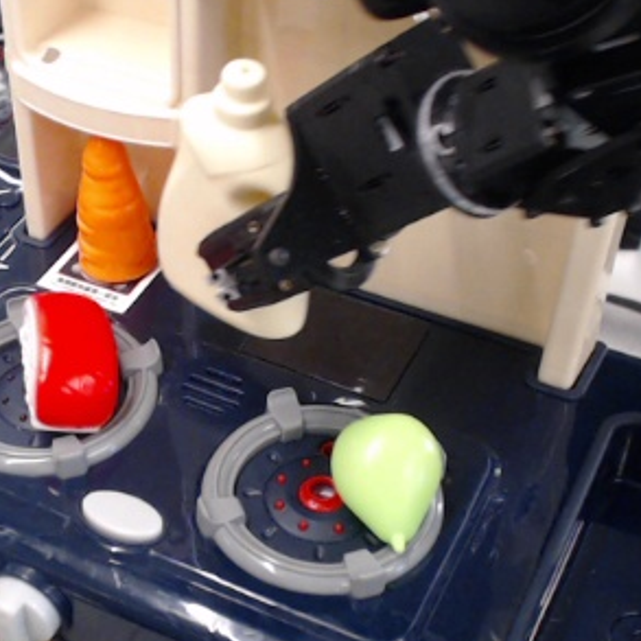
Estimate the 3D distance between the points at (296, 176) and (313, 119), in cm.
1.7
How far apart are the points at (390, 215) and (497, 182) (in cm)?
3.7
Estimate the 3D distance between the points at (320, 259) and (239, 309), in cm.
5.6
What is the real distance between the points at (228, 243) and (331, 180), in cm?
4.9
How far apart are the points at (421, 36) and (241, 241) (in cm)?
8.3
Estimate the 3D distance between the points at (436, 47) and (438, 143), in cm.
2.9
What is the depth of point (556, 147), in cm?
32.9
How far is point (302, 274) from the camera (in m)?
0.40
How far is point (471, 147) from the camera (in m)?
0.35
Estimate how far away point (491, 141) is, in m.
0.34
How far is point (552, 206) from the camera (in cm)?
35.2
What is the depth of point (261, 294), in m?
0.41
